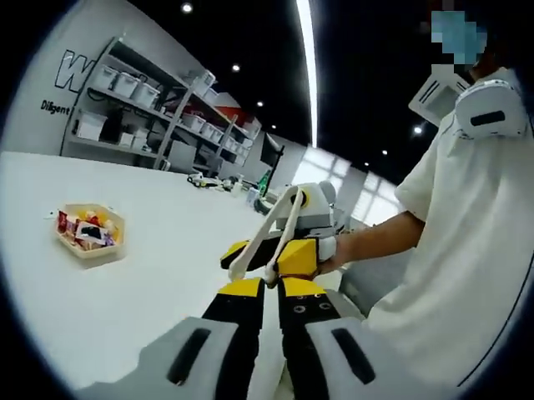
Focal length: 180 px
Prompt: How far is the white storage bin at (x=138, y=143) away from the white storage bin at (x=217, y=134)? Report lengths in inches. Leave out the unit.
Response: 66.8

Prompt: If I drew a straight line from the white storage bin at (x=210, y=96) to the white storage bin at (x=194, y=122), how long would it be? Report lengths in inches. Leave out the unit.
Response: 22.6

